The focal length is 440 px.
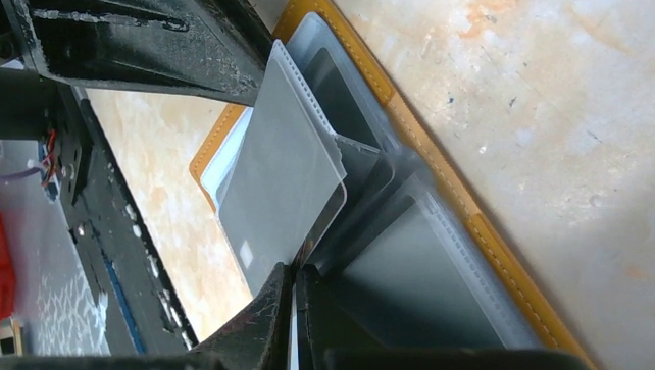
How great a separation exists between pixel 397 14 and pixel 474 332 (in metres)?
0.093

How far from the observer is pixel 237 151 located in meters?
0.178

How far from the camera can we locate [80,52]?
153 millimetres

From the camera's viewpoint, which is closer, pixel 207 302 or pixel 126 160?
pixel 207 302

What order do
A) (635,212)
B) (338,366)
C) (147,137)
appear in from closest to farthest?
(338,366)
(635,212)
(147,137)

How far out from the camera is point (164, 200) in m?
0.258

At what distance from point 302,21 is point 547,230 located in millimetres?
105

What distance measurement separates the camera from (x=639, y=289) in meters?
0.092

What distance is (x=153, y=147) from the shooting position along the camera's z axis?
265mm

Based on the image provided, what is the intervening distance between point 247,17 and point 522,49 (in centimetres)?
8.5

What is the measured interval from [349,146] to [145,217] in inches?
7.69

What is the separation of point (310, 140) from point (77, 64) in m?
0.092

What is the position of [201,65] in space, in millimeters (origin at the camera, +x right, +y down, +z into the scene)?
(-41, -39, 145)

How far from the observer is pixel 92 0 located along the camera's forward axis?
0.142 meters

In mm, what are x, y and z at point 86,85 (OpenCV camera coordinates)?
(-85, -35, 153)

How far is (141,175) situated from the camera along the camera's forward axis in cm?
28.2

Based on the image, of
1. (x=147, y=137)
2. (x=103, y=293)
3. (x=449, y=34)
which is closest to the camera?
(x=449, y=34)

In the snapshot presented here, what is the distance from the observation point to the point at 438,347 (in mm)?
125

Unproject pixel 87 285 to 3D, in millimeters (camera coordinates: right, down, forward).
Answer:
(-207, 87, 365)

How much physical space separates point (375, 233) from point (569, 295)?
0.056 m

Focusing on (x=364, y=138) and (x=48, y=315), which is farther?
(x=48, y=315)

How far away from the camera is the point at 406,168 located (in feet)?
0.424

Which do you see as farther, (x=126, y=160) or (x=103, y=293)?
(x=103, y=293)
